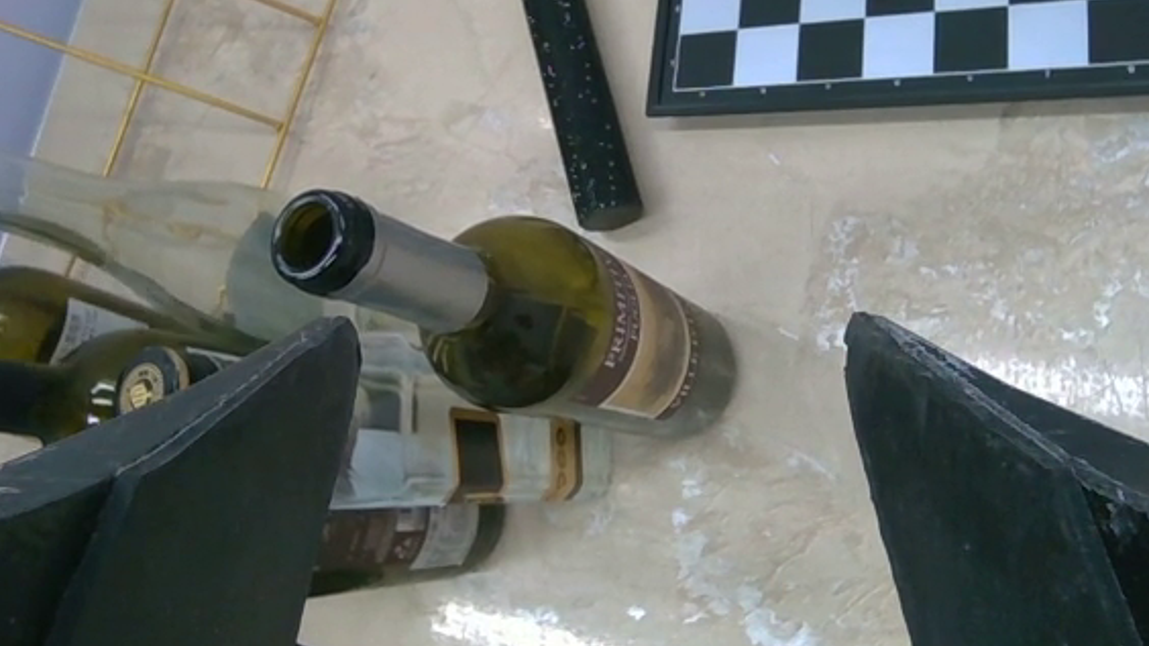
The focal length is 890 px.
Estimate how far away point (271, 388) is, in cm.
11.1
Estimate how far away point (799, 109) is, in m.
0.481
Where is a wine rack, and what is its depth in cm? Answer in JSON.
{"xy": [265, 115], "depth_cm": 68.1}
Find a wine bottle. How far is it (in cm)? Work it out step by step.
Position in the image: (559, 335)
Opposite edges: (488, 406), (517, 217)
Apparent span = √((517 − 488)² + (406 − 217)²) = 191 px
Real span ≈ 6.9 cm
Depth = focal length × real span / apparent span = 890 × 6.9 / 191 = 32.2 cm
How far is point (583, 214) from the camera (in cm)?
50.5
